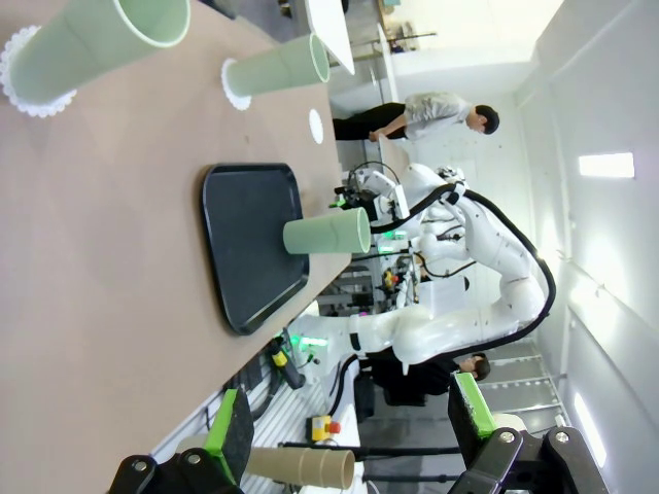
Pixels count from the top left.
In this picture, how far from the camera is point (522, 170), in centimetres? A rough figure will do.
Approximately 468 cm

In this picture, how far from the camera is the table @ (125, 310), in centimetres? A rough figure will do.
Approximately 36 cm

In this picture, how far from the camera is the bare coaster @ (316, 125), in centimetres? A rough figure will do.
Approximately 101 cm

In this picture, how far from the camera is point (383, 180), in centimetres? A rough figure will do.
Approximately 86 cm

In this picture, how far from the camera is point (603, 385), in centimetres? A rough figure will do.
Approximately 268 cm

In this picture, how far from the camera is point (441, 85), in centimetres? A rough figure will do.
Approximately 392 cm

